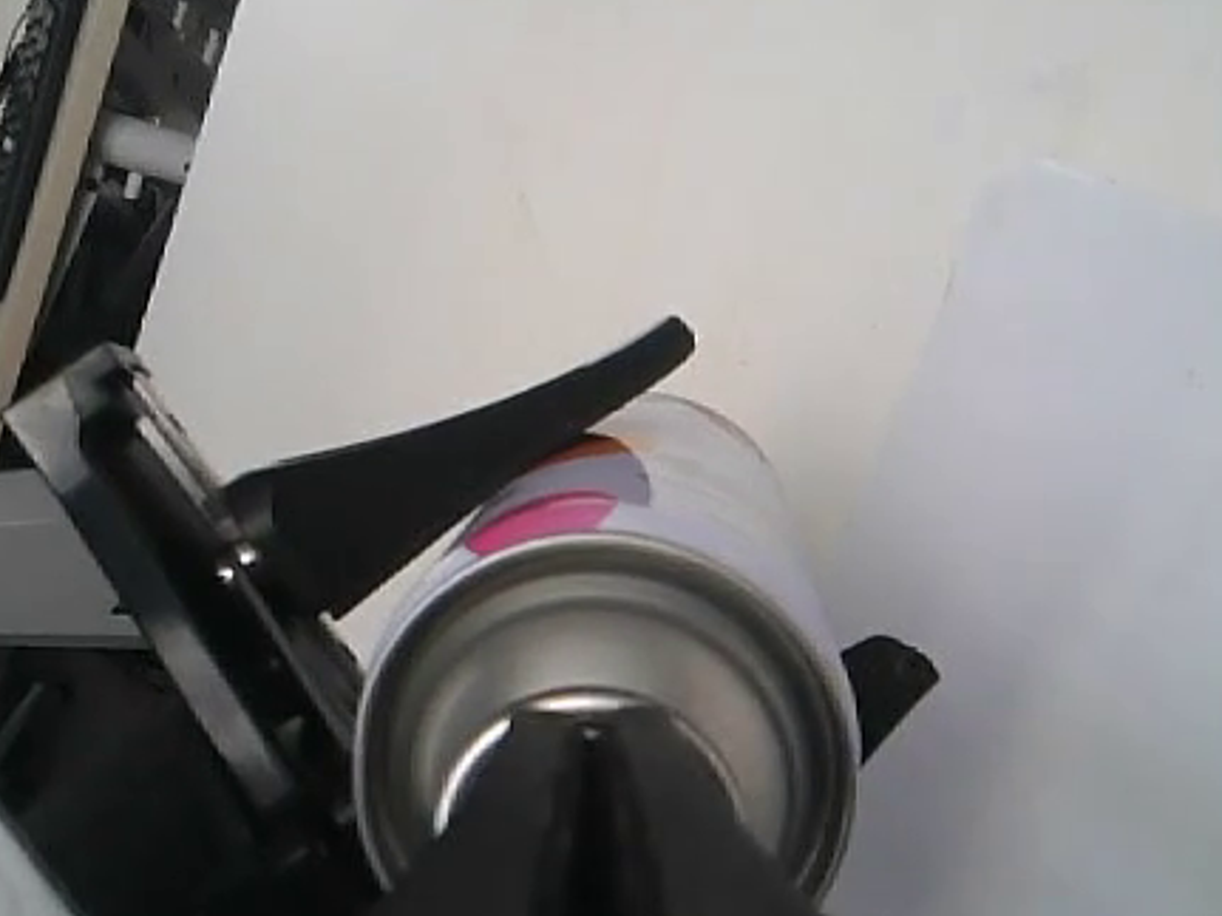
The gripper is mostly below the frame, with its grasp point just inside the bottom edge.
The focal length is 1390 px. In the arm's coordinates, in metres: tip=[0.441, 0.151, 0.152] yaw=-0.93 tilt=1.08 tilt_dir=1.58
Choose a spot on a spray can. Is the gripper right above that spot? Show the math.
Spray can: at (645, 594)
Going straight down, the gripper lands at: (844, 878)
Error right in the image ≈ -0.007 m
Error up in the image ≈ 0.027 m
Image right, in the arm's axes = (cos(yaw), sin(yaw)) = (cos(-0.93), sin(-0.93)) = (0.598, -0.802)
Image up, in the arm's axes = (-sin(yaw), cos(yaw)) = (0.802, 0.598)
Move = error right · image right + error up · image up = -0.007 · (0.598, -0.802) + 0.027 · (0.802, 0.598) = (0.017, 0.022) m
Target = tip + move = (0.441, 0.151) + (0.017, 0.022) = (0.458, 0.173) m
Length of the move = √(0.017² + 0.022²) = 0.028 m
Lined up (within 0.02 m)? 0.028 ≥ 0.02, so no
